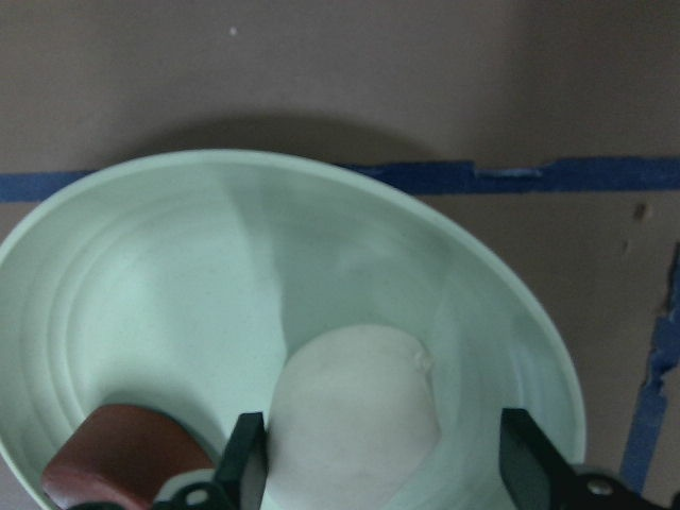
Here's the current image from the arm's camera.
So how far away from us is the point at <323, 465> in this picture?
The photo places the point at <323, 465> at a depth of 13.7 centimetres.

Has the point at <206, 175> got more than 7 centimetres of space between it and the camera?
Yes

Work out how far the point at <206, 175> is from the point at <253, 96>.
The 3D distance between the point at <206, 175> and the point at <253, 96> comes to 2.7 centimetres.

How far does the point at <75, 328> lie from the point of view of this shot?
As far as I can tell, the point at <75, 328> is 17.3 centimetres from the camera.

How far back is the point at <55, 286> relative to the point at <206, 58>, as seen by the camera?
The difference in camera distance, the point at <55, 286> minus the point at <206, 58>, is 2.5 centimetres.

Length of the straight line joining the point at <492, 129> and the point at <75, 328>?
The 3D distance between the point at <492, 129> and the point at <75, 328> comes to 15.2 centimetres.

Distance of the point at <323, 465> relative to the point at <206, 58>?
The distance of the point at <206, 58> from the point at <323, 465> is about 11.7 centimetres.

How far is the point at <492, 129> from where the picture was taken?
The depth of the point at <492, 129> is 13.4 centimetres.

